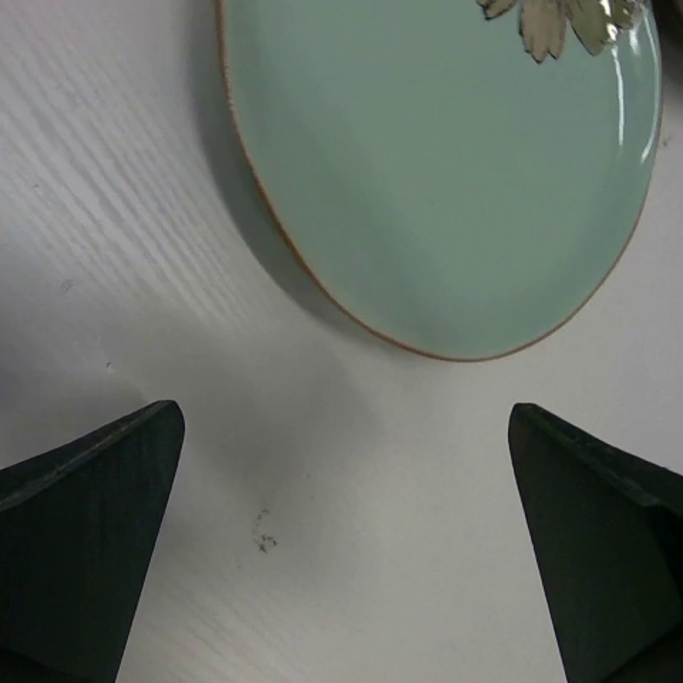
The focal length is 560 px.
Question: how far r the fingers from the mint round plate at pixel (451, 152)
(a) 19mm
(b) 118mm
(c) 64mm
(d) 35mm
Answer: b

